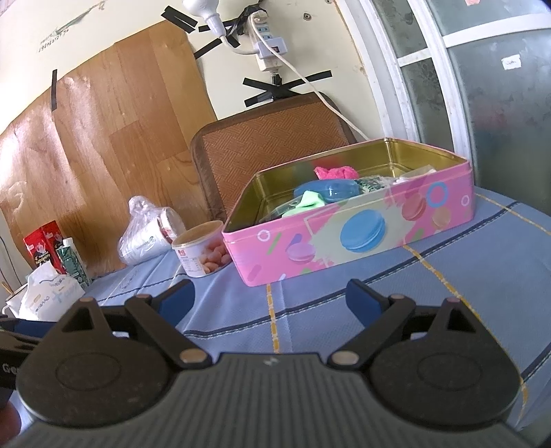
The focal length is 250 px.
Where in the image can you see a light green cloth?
(310, 202)

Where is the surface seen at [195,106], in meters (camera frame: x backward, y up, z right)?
(-0.529, 0.262, -0.169)

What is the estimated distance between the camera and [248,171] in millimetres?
547

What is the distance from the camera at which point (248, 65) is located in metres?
0.522

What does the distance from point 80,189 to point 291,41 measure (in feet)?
2.162

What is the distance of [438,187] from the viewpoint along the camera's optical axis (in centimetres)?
21.9

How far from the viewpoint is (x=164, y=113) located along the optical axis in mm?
520

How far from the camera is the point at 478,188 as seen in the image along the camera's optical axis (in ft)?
0.925

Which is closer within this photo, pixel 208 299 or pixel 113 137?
pixel 208 299

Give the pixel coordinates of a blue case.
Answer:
(327, 189)

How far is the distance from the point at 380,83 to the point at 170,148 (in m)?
0.544

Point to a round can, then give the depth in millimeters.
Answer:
(201, 250), 334 millimeters

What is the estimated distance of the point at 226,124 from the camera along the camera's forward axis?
1.759ft

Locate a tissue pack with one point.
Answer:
(48,295)

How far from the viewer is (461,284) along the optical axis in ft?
0.544

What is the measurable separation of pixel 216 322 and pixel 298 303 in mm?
84

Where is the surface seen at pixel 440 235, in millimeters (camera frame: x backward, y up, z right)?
(-232, -16, 186)

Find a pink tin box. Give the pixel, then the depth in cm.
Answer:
(351, 238), 24.7 cm

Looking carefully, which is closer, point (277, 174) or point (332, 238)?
point (332, 238)

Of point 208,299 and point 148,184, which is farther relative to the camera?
point 148,184

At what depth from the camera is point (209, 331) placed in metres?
0.226

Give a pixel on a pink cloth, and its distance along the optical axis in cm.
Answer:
(336, 171), 40.8 cm

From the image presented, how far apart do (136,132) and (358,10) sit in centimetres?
64.8
